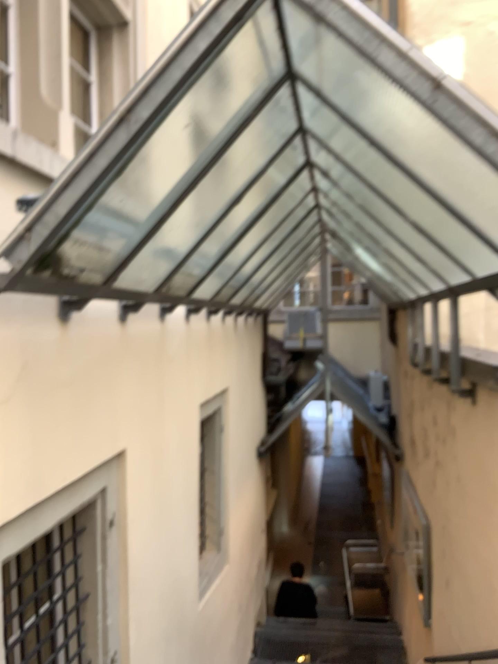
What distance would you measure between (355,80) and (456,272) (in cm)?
148

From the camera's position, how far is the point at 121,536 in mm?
2873

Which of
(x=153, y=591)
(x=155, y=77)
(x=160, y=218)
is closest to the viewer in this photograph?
(x=155, y=77)

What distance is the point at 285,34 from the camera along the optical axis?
1753 millimetres

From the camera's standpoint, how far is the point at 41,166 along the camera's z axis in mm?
1926

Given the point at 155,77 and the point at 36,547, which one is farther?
the point at 36,547

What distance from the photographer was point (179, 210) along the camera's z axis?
7.60 feet

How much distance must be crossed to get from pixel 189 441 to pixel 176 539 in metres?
0.68

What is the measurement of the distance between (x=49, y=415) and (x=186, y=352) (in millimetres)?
1934

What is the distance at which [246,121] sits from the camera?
211cm

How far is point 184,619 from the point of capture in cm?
390

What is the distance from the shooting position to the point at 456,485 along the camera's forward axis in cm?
358

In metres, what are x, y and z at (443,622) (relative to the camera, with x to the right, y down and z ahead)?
(1.39, 2.11, 4.03)

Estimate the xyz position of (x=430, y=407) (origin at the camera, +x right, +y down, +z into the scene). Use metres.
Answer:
(1.40, 0.60, 4.34)

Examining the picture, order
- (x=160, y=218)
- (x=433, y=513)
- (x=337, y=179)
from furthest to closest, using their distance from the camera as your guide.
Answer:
1. (x=433, y=513)
2. (x=337, y=179)
3. (x=160, y=218)

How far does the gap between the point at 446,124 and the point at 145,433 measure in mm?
2308

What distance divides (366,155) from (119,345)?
1.45 meters

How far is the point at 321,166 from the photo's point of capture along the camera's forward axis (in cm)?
291

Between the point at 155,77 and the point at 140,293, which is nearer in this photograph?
the point at 155,77

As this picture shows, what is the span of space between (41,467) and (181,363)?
74.0 inches

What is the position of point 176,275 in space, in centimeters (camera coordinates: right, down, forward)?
(-38, -28, 290)

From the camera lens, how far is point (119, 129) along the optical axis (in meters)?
1.54

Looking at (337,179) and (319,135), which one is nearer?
(319,135)
